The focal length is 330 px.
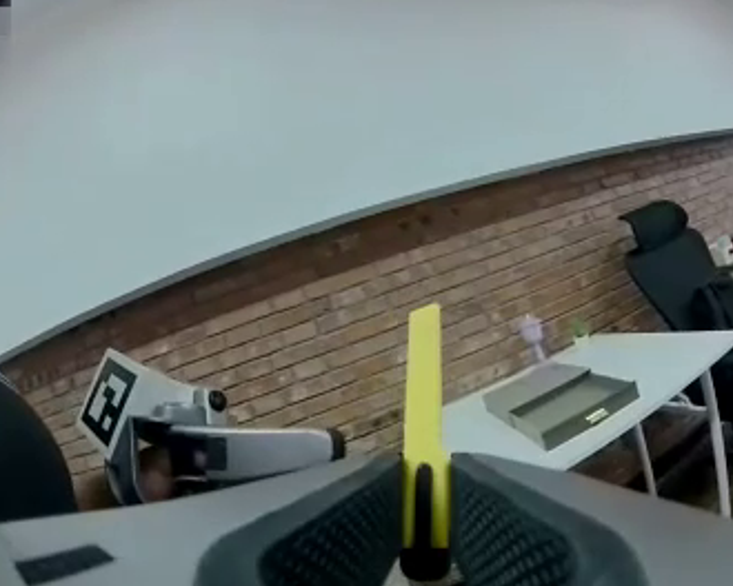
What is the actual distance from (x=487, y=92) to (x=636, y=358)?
1.012 m

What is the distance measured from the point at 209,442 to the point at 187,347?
3.314ft

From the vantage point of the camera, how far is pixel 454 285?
42.94 inches

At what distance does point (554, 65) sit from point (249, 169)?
1.237 meters

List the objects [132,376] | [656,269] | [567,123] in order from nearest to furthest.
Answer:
1. [132,376]
2. [656,269]
3. [567,123]

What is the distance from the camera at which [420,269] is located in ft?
3.598

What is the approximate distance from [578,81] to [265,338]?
1.548m

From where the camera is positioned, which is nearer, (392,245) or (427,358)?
(427,358)

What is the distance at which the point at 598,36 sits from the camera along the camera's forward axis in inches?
43.03

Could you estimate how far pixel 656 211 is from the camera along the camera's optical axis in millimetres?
932

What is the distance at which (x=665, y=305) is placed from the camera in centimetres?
82.9

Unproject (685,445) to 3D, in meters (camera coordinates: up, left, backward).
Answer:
(-0.699, -1.346, -0.990)

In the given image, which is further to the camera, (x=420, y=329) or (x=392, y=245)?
(x=392, y=245)

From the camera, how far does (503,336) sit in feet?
3.502

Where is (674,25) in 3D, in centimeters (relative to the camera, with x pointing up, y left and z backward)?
(163.0, -174.8, -112.8)

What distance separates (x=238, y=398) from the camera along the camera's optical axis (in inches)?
41.12

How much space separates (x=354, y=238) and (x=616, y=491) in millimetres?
1075

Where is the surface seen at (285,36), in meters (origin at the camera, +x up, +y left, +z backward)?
(0.924, 0.333, -1.058)

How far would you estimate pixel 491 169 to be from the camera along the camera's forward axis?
100.0 cm

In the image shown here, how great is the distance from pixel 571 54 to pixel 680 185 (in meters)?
0.842

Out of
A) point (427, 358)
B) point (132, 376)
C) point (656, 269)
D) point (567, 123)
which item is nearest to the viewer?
point (427, 358)

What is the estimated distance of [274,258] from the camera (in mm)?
1098

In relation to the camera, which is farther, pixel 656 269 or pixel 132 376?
pixel 656 269
